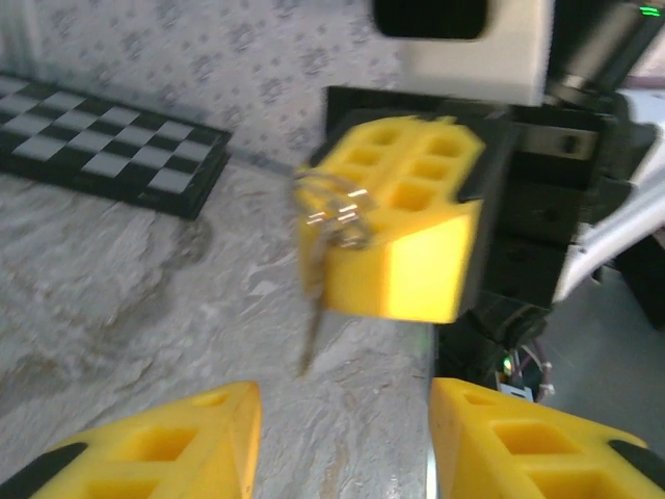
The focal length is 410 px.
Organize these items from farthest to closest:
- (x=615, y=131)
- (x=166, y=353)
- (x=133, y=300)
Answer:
(x=133, y=300), (x=166, y=353), (x=615, y=131)

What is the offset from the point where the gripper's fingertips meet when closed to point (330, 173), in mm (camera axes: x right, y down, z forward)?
(-3, -56, 18)

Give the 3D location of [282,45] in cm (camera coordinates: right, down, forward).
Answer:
(-8.3, -30.7, 60.7)

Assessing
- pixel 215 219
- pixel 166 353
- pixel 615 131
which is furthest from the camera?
pixel 215 219

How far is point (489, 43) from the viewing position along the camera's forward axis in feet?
0.442

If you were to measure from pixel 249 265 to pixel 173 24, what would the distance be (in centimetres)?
40.7

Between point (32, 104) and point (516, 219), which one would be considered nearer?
point (516, 219)

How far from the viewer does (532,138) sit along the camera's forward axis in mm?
137

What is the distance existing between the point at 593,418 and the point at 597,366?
0.088 metres

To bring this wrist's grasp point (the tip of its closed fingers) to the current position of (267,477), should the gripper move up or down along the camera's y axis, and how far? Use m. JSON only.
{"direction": "down", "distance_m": 0.150}

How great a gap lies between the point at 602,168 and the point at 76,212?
0.534m

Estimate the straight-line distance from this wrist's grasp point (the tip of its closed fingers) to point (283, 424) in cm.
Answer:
30.3

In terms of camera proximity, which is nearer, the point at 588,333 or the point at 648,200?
the point at 648,200

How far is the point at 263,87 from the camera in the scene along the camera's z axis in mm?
653

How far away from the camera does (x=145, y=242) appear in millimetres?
480

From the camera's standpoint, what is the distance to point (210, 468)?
0.061m

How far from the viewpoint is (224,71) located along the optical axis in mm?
647

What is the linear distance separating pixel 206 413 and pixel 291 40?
0.629m

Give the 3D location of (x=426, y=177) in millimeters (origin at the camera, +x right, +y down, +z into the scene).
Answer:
(24, -20, 110)

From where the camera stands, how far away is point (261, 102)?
26.29 inches

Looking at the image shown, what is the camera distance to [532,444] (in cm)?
7.2

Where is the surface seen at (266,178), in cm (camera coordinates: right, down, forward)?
(-11.2, -11.3, 64.0)

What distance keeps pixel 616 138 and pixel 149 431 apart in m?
0.155

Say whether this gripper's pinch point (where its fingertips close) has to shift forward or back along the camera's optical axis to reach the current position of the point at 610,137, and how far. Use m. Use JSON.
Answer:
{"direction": "forward", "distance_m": 0.035}

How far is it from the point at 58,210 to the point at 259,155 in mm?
337

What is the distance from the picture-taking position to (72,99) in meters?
0.587
